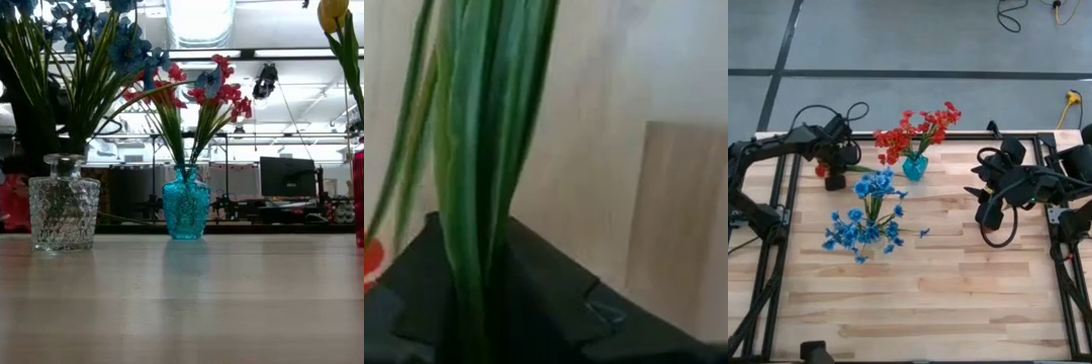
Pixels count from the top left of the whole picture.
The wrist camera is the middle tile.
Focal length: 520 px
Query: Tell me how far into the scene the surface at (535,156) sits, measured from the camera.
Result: It's roughly 5.9 inches from the lens.
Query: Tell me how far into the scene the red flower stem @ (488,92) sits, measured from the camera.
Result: It's roughly 3.5 inches from the lens.
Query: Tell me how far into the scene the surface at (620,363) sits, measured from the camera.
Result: It's roughly 2.0 inches from the lens.
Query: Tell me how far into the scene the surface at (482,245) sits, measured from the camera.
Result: It's roughly 3.6 inches from the lens.
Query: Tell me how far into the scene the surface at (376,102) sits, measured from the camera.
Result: It's roughly 5.6 inches from the lens.
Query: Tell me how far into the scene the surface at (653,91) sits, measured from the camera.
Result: It's roughly 5.9 inches from the lens.
